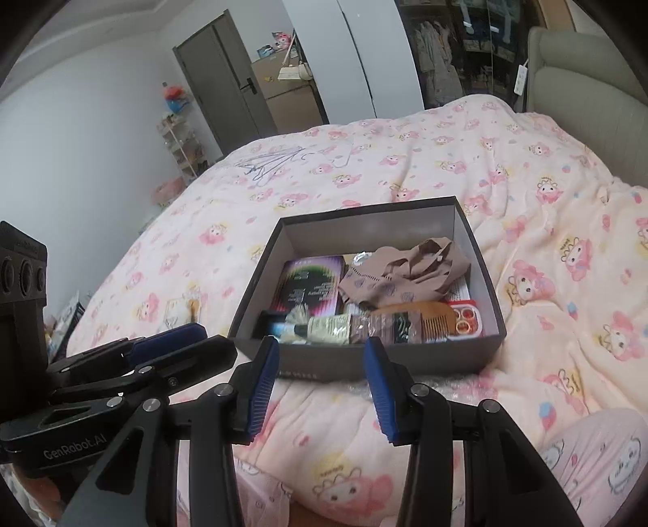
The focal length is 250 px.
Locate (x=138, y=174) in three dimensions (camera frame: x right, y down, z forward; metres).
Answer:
(-1.678, -0.944, 1.717)

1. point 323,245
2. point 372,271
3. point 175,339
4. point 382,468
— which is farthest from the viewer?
point 323,245

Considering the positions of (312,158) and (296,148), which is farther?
(296,148)

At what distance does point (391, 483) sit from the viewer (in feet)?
0.576

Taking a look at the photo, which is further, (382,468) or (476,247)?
(476,247)

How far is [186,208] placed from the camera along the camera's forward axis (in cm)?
95.9

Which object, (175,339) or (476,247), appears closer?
(175,339)

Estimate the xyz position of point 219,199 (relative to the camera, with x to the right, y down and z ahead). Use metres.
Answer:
(-0.336, -0.255, 0.759)

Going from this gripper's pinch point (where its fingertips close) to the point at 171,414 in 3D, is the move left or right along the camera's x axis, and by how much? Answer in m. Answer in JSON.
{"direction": "left", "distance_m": 0.052}

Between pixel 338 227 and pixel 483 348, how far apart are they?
0.954 feet

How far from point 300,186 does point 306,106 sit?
1.507 metres

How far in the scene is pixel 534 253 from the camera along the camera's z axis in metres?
0.302

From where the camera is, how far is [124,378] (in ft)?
0.236

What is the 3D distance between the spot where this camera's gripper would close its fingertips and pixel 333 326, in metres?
0.151

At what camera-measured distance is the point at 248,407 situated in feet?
0.232

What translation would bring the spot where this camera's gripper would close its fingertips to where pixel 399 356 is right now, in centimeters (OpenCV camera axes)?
(7.7, 4.2, 9.9)

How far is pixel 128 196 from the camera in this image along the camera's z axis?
5.483 feet

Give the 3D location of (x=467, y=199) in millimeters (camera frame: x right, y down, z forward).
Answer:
(320, -168, 459)

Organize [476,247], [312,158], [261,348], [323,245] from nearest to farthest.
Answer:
1. [261,348]
2. [476,247]
3. [323,245]
4. [312,158]

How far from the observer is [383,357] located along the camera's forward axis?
9.9cm

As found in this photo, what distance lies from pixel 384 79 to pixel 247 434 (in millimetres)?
2008

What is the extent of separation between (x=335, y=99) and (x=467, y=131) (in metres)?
1.313

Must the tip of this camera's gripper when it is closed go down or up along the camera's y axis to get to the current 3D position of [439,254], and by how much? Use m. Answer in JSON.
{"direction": "up", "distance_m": 0.066}

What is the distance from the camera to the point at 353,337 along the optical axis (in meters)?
0.264

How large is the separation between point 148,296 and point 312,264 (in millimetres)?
475

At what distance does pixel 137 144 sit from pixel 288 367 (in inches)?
99.27

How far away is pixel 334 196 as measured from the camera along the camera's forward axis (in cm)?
60.9
